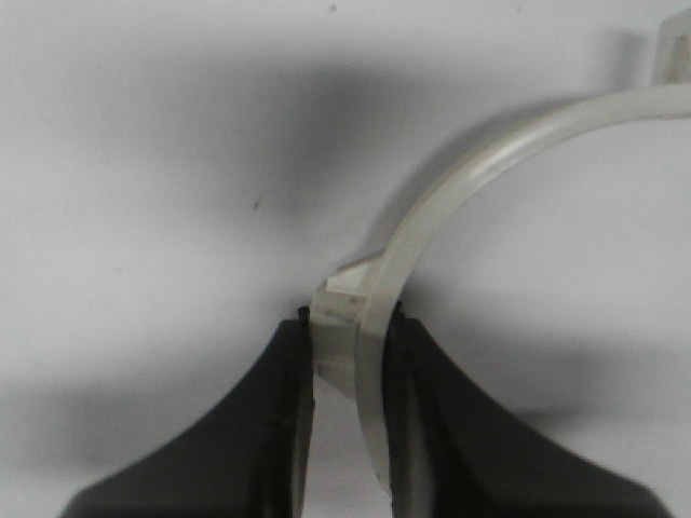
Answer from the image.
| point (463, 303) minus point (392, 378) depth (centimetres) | 2.3 |
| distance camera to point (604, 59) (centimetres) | 13.1 |
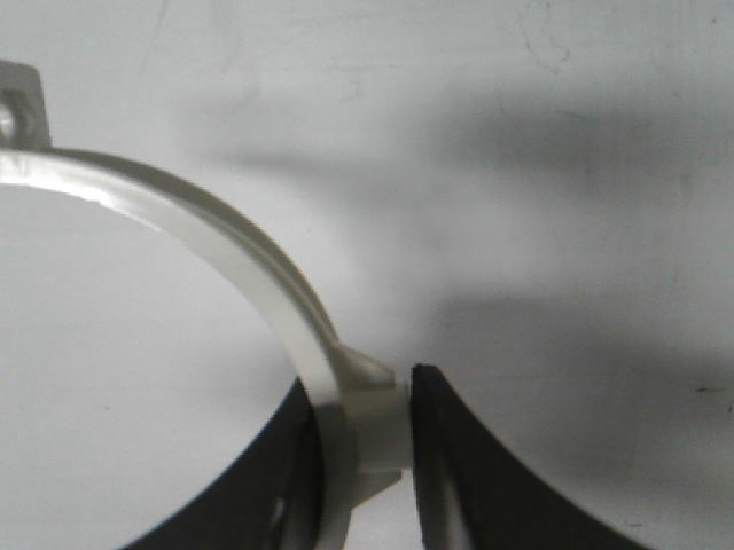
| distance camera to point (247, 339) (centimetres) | 18.4 |
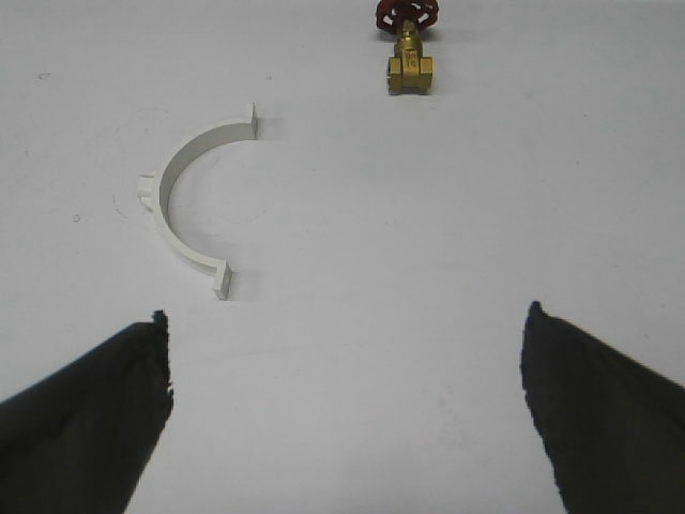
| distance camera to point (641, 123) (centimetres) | 42.2 |
